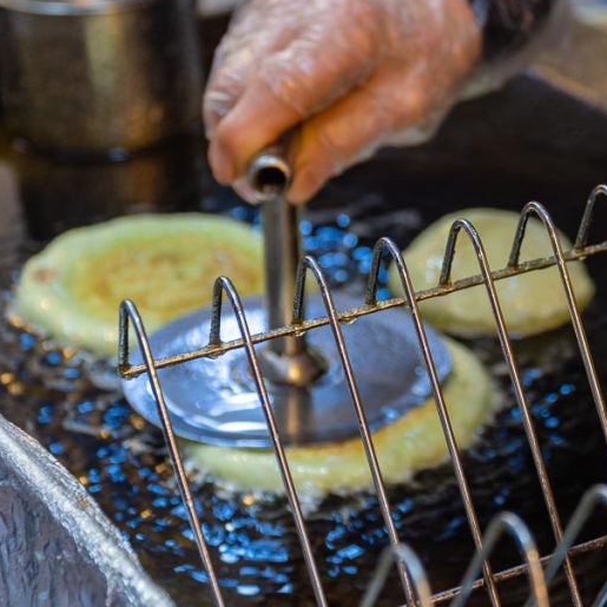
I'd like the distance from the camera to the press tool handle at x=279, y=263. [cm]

approx. 74.2 cm

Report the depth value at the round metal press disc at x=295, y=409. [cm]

approx. 75.0 cm

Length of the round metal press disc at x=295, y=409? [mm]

approx. 116 mm

